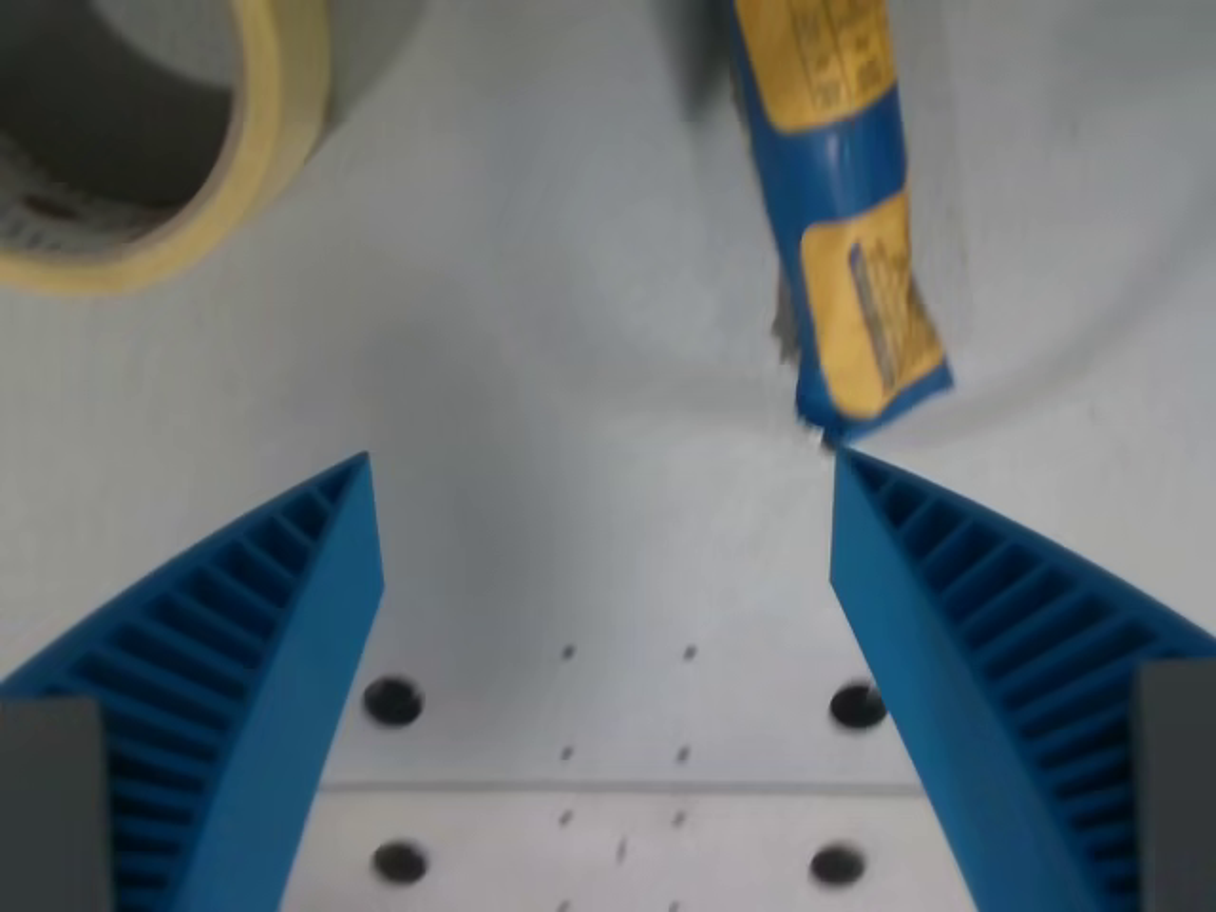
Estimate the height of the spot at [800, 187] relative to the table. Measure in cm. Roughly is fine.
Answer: It's 3 centimeters up.
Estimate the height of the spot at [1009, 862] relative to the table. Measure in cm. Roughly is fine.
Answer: Its height is 21 centimeters.
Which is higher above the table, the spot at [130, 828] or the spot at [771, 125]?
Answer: It's the spot at [130, 828].
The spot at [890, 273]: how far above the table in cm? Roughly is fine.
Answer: Its height is 3 centimeters.
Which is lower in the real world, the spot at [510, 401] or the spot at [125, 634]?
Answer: It's the spot at [510, 401].
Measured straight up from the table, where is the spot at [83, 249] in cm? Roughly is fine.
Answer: It's 5 centimeters up.
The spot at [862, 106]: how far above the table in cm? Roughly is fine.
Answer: It's 3 centimeters up.
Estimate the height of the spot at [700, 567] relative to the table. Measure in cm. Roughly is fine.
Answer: Its height is 0 centimeters.
